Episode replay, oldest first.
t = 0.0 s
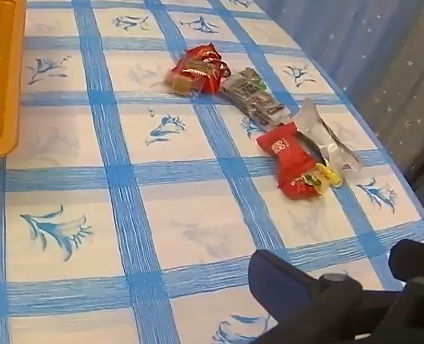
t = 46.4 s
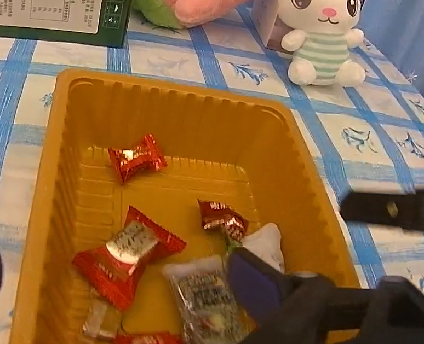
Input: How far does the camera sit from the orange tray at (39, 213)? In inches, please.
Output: Around 8.6in
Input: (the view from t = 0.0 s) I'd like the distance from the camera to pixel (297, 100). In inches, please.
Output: Around 21.1in
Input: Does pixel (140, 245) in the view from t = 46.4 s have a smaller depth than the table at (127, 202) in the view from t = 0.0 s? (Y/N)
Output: Y
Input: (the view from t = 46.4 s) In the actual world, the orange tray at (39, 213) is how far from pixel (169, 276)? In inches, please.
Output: Around 3.9in
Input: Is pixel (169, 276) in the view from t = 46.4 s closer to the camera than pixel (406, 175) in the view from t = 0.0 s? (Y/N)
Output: Y
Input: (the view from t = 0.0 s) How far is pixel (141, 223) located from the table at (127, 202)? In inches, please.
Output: Around 1.0in
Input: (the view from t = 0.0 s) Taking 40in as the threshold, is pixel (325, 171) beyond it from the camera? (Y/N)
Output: N
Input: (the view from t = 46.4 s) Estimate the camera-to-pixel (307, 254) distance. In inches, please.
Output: Around 11.8in
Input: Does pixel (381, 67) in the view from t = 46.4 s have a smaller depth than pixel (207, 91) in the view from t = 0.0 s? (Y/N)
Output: N
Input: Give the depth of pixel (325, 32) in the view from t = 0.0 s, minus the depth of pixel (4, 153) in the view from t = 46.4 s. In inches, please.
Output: 30.1in
